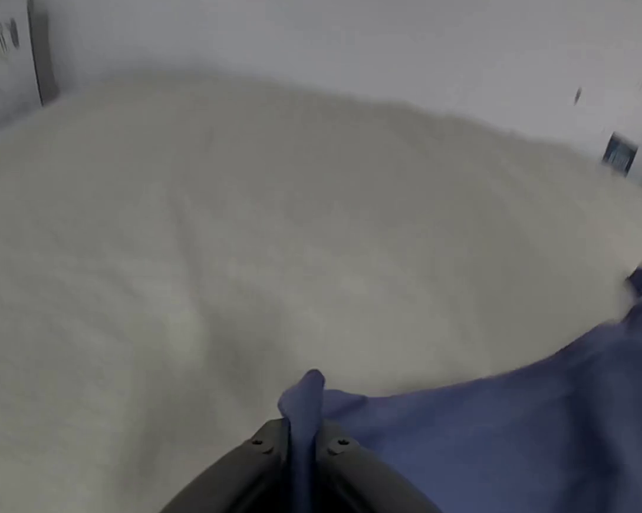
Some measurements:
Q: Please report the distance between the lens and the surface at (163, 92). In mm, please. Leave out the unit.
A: 575
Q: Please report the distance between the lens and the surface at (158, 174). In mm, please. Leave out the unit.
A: 316
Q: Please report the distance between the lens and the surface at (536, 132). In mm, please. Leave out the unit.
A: 869
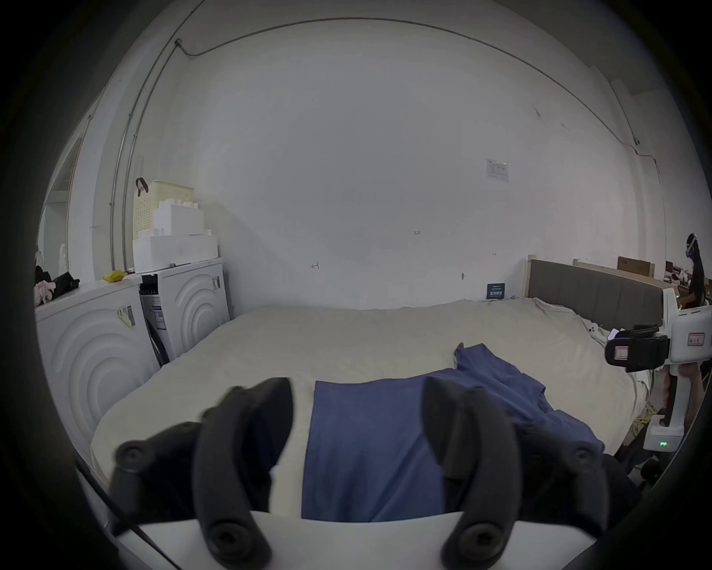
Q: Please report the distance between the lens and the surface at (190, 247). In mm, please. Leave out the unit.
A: 891
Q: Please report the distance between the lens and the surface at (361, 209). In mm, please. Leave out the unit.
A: 1238
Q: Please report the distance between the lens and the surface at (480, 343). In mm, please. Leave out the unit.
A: 701
